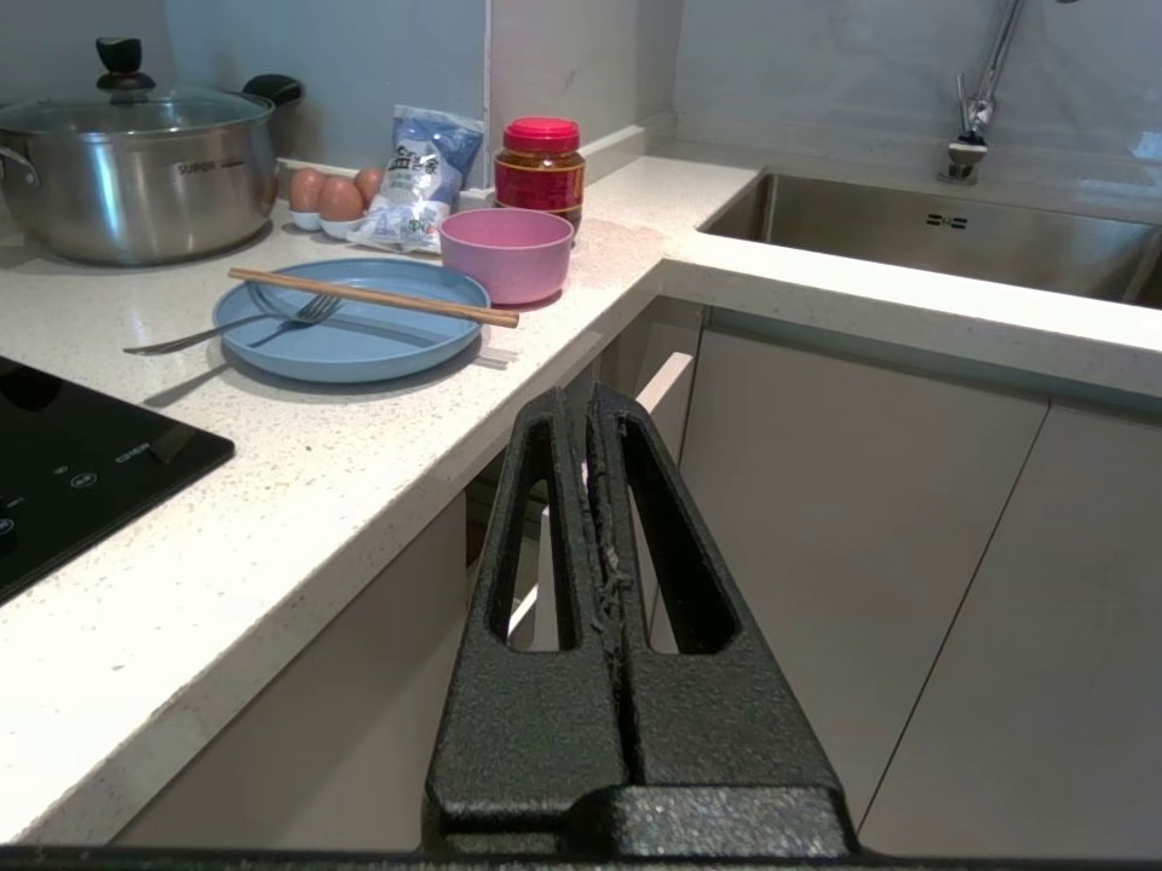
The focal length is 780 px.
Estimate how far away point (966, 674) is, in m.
0.855
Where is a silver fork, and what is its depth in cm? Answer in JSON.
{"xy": [201, 338], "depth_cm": 52.0}
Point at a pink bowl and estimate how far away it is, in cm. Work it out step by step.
Position in the image: (506, 251)
Edges: (442, 254), (569, 261)
Span in the image = √((569 − 442)² + (261 − 254)²) = 127 px
Real span ≈ 10.6 cm
Distance from the camera = focal length × real span / span in the image = 780 × 10.6 / 127 = 65.1 cm
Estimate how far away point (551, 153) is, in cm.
72.4
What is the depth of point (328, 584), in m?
0.387
